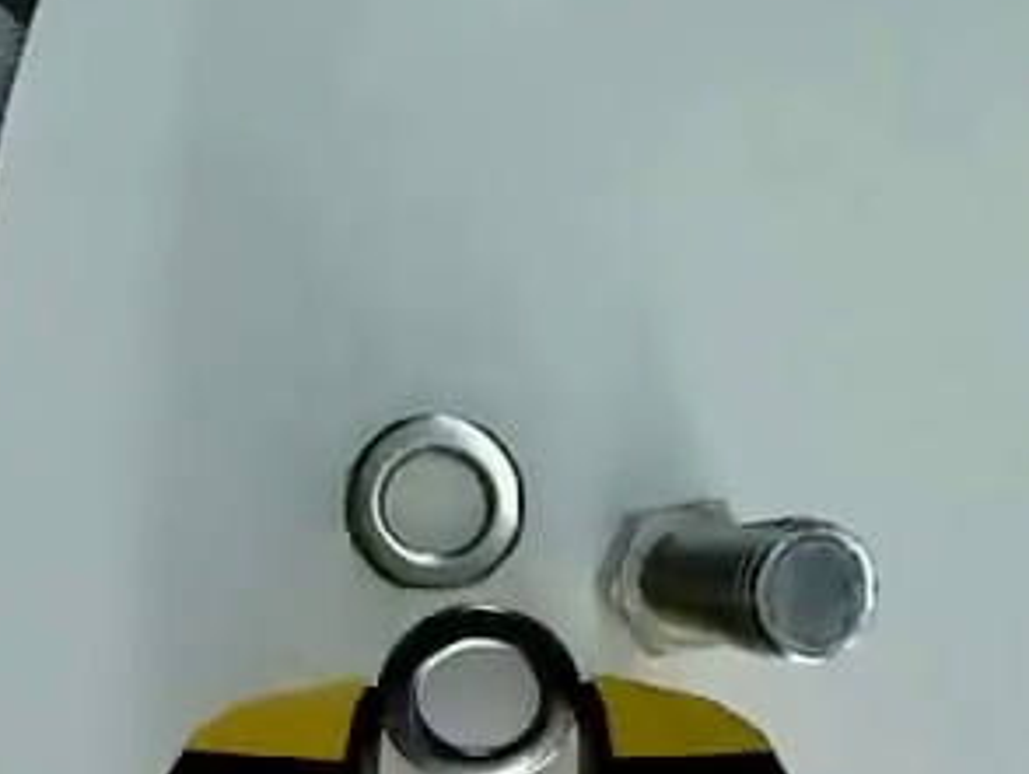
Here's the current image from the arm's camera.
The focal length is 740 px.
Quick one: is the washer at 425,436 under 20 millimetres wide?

Nope

